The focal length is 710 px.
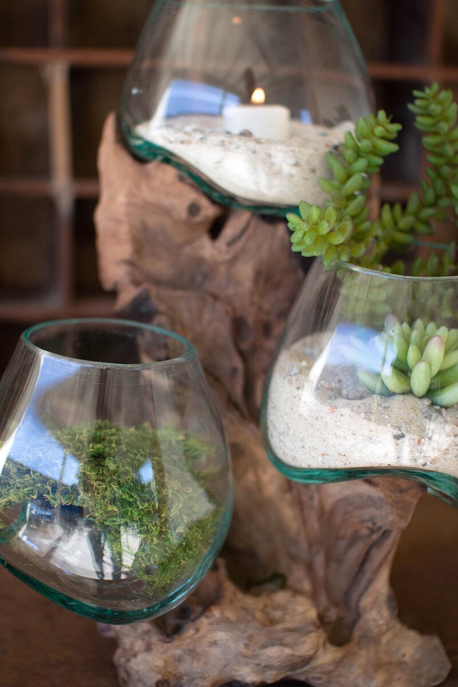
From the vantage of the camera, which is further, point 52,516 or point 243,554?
point 243,554

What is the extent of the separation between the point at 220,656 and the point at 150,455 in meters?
0.21

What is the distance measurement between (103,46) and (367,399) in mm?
1488

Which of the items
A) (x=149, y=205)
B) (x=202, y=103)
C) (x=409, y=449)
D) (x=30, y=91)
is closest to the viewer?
(x=409, y=449)

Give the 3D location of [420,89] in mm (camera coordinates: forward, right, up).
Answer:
(1577, 423, 561)

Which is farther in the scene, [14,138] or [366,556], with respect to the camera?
[14,138]

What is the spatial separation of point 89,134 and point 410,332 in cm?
144

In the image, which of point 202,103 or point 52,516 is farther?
point 202,103

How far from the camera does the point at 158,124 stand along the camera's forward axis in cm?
61

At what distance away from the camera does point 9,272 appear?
5.93 ft

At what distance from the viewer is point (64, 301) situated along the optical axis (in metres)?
1.65

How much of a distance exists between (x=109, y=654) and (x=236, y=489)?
7.2 inches

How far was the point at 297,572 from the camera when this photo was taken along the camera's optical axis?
2.16ft

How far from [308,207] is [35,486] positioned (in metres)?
0.26

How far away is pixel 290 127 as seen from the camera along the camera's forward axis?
0.59m

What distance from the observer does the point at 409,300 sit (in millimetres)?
458

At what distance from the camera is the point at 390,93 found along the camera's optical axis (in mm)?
1744

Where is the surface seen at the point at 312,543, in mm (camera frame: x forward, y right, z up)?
(663, 78, -186)

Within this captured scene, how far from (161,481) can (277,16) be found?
38 centimetres

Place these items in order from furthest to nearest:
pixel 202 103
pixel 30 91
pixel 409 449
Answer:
pixel 30 91 > pixel 202 103 > pixel 409 449

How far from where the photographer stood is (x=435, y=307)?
1.51 feet

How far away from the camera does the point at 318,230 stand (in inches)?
18.7

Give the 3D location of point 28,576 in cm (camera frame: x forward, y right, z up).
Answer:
(50, -14, -16)
